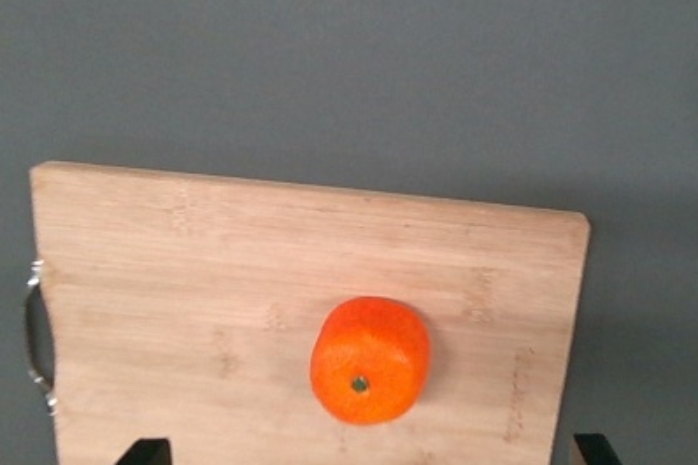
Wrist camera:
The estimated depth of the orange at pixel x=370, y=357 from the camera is 14 in.
